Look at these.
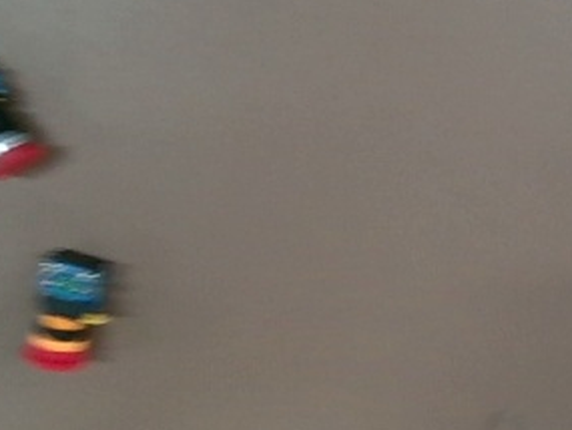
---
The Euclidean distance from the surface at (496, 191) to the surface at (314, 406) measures 19.9 cm.
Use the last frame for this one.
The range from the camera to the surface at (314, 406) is 55.3 cm.
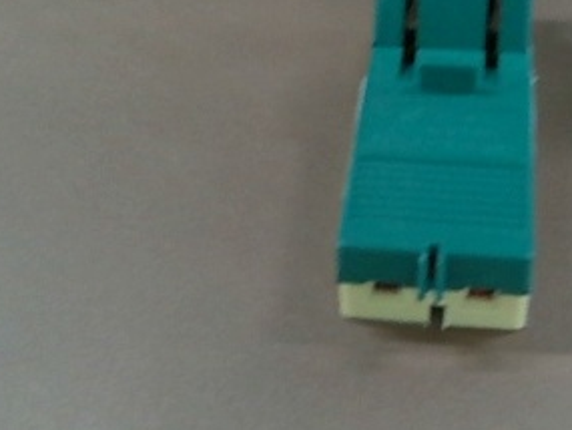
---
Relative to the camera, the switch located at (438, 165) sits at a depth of 17.9 cm.
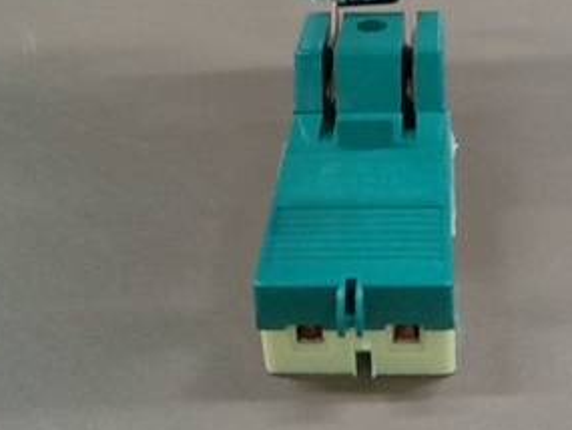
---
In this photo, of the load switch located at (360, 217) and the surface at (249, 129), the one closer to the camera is the load switch located at (360, 217).
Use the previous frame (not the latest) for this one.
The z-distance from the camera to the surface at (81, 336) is 19.7 cm.
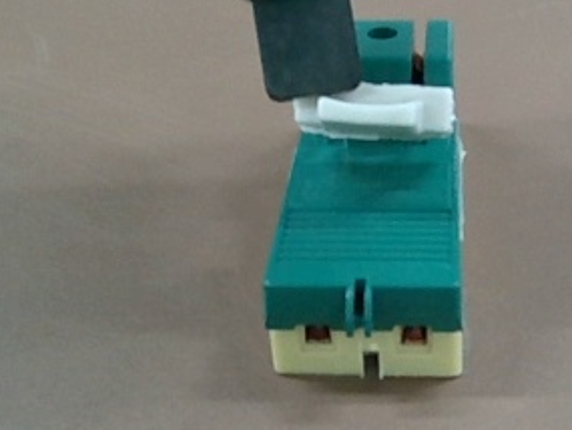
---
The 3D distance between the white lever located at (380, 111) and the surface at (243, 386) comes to 7.2 cm.
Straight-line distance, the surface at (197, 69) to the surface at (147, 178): 8.2 cm.
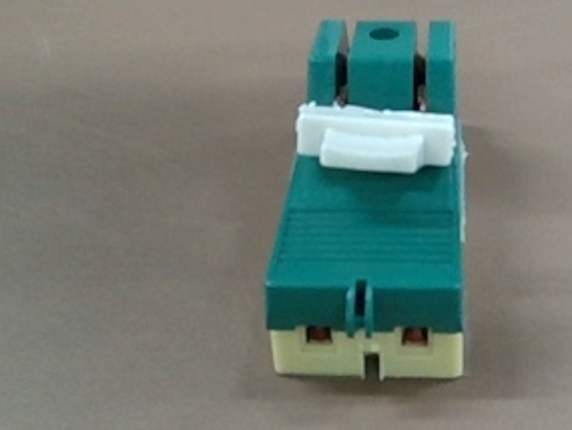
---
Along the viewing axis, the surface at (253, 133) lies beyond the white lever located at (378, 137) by 9.1 cm.
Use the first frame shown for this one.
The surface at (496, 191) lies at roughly 50.7 cm from the camera.
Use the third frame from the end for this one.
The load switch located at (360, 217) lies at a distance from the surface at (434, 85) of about 5.1 cm.
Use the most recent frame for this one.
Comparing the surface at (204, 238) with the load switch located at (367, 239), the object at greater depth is the surface at (204, 238).
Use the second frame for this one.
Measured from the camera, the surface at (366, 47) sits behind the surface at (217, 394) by 8.0 cm.
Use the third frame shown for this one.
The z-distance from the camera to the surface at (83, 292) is 21.6 cm.
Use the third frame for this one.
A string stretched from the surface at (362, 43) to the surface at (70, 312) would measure 10.5 cm.
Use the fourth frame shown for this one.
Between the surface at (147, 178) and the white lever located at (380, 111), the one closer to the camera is the white lever located at (380, 111).
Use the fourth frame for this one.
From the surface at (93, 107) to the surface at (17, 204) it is 6.3 cm.
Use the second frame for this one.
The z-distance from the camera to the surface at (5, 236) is 22.2 cm.
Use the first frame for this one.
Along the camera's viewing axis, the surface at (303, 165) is 52.0 cm out.
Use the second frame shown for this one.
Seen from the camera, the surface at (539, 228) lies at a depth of 20.0 cm.
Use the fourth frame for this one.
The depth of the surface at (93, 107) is 30.7 cm.
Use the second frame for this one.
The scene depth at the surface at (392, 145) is 18.5 cm.
